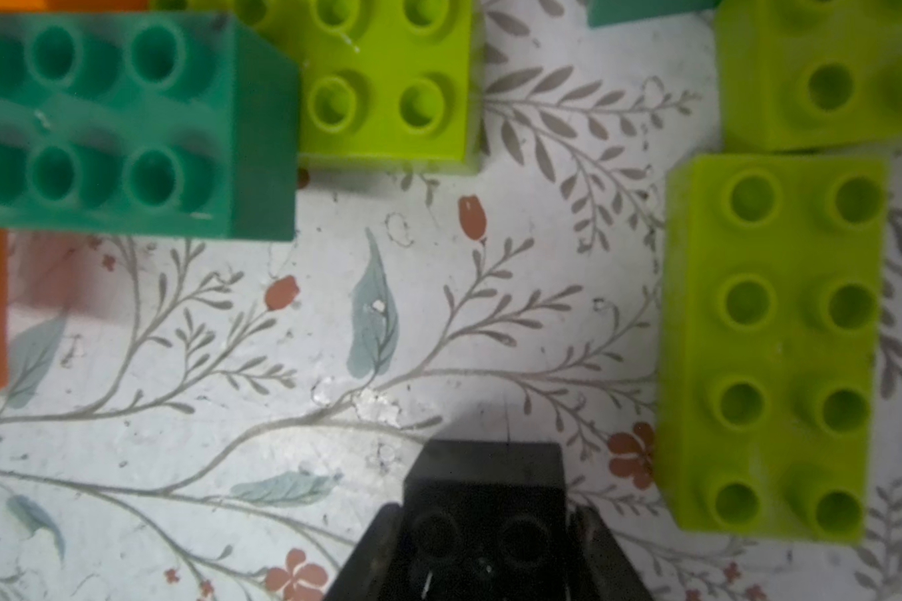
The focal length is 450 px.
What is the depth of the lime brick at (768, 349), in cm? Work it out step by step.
Actual size: about 6.2 cm
Opposite edges: (759, 537), (779, 155)
Size in pixels = sqrt((779 - 759)^2 + (537 - 155)^2) = 383 px
Depth = focal length * actual size / size in pixels = 450 * 6.2 / 383 = 7.3 cm
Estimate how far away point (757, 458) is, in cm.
7.7
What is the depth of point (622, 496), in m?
0.102
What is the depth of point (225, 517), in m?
0.113
